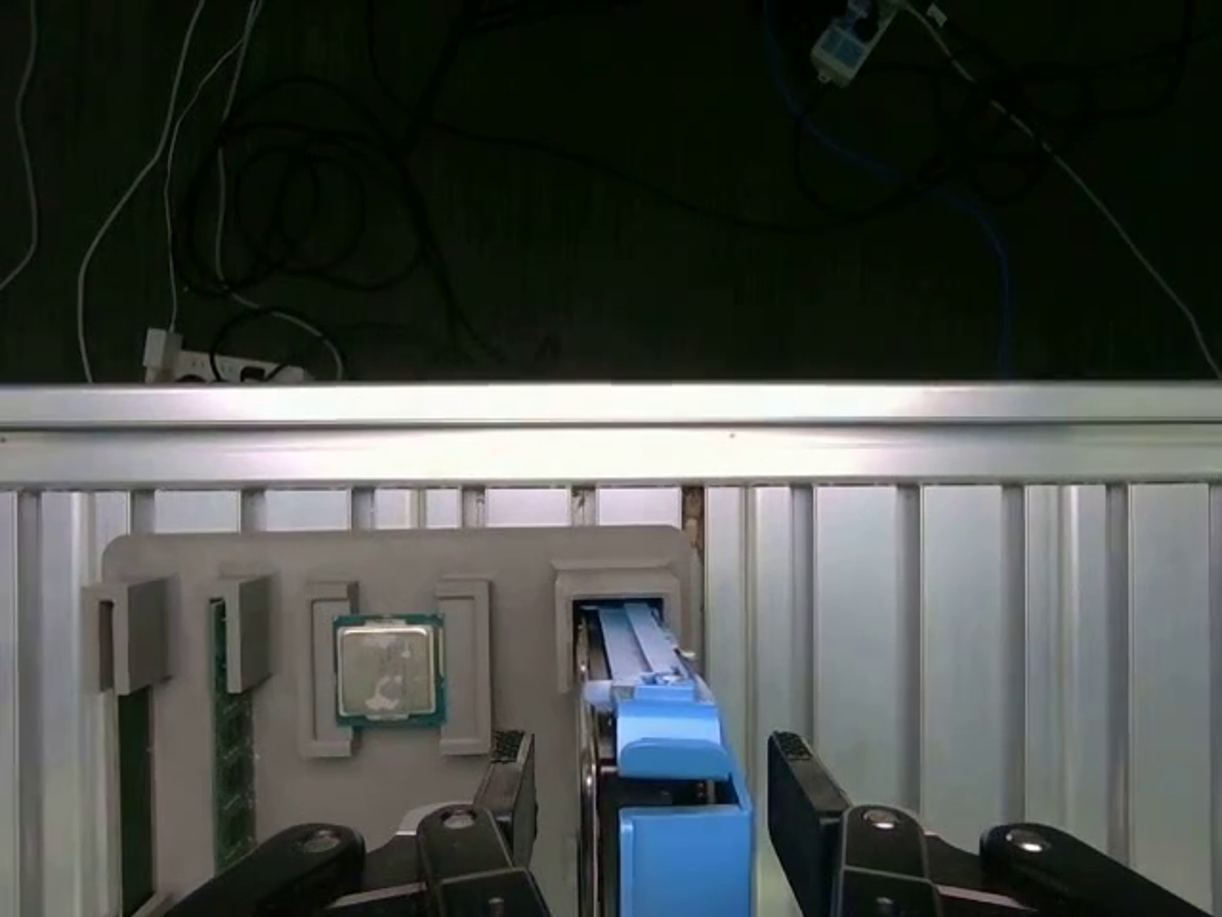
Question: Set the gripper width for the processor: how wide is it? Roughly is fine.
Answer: ~0.04 metres

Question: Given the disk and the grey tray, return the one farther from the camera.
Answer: The grey tray

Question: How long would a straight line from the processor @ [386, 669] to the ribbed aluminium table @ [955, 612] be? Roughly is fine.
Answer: ~0.21 metres

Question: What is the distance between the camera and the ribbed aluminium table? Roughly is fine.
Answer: ~0.28 metres

